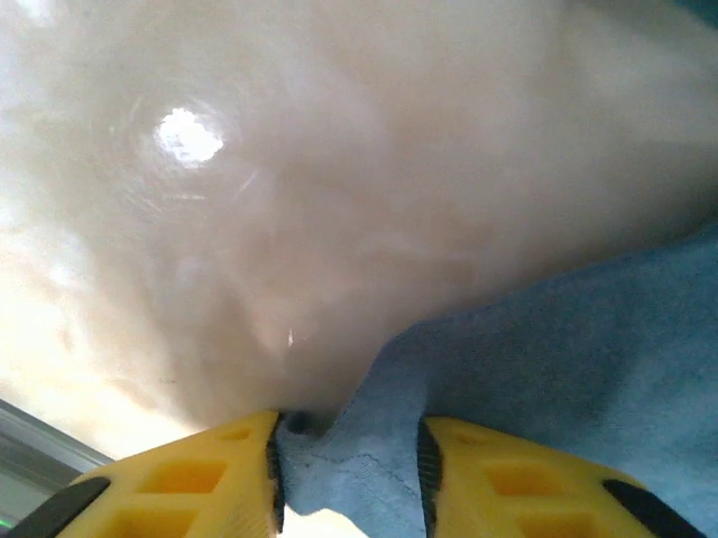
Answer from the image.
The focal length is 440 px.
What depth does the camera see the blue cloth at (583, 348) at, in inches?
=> 2.8
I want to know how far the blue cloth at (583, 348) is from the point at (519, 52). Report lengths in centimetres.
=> 4.6
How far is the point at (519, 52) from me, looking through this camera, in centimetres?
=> 5.6
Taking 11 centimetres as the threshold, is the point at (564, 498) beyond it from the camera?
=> no
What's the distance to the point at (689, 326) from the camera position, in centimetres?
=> 6.7
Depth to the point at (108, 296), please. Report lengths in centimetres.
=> 7.7
